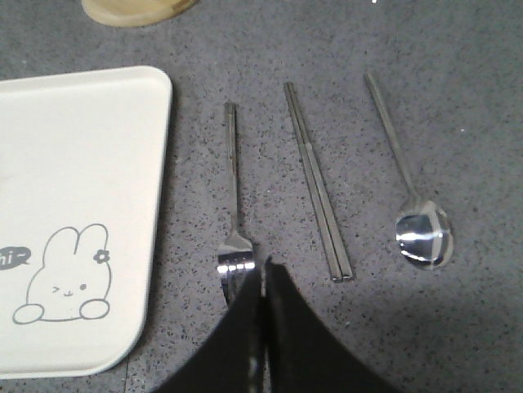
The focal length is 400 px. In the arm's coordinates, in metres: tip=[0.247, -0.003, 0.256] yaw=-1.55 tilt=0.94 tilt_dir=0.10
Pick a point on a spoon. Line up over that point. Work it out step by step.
Spoon: at (423, 232)
Where the gripper would land: (297, 377)
Gap right in the picture ≈ 0.092 m
Gap up in the picture ≈ 0.087 m
Picture right, in the arm's axes = (cos(yaw), sin(yaw)) = (cos(-1.55), sin(-1.55)) = (0.021, -1.000)
Picture up, in the arm's axes = (-sin(yaw), cos(yaw)) = (1.000, 0.021)
Move = gap right · picture right + gap up · picture up = 0.092 · (0.021, -1.000) + 0.087 · (1.000, 0.021) = (0.089, -0.090) m
Goal = tip + move = (0.247, -0.003) + (0.089, -0.090) = (0.336, -0.093) m
Length of the move = √(0.089² + (-0.090)²) = 0.127 m
Lined up before moving (within 0.02 m)? 0.127 ≥ 0.02, so no
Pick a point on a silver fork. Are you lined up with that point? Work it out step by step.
Silver fork: at (234, 251)
Where the gripper would land: (297, 377)
Gap right in the picture ≈ -0.037 m
Gap up in the picture ≈ 0.079 m
Picture right, in the arm's axes = (cos(yaw), sin(yaw)) = (cos(-1.55), sin(-1.55)) = (0.021, -1.000)
Picture up, in the arm's axes = (-sin(yaw), cos(yaw)) = (1.000, 0.021)
Move = gap right · picture right + gap up · picture up = -0.037 · (0.021, -1.000) + 0.079 · (1.000, 0.021) = (0.078, 0.039) m
Goal = tip + move = (0.247, -0.003) + (0.078, 0.039) = (0.325, 0.036) m
Length of the move = √(0.078² + 0.039²) = 0.087 m
Lined up (within 0.02 m)? 0.087 ≥ 0.02, so no
